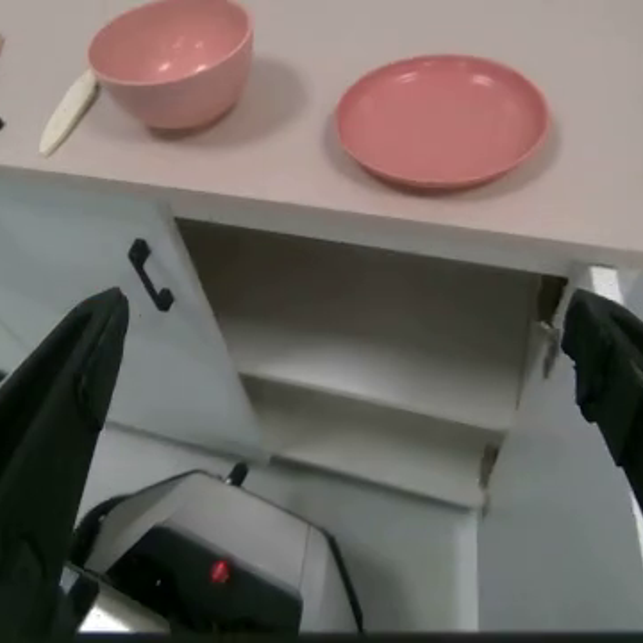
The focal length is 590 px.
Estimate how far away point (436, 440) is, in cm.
97.7
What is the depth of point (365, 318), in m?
0.814
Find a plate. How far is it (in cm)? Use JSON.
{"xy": [442, 115], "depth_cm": 50.4}
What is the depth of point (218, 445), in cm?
112.1
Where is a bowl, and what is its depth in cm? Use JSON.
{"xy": [172, 50], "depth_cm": 56.0}
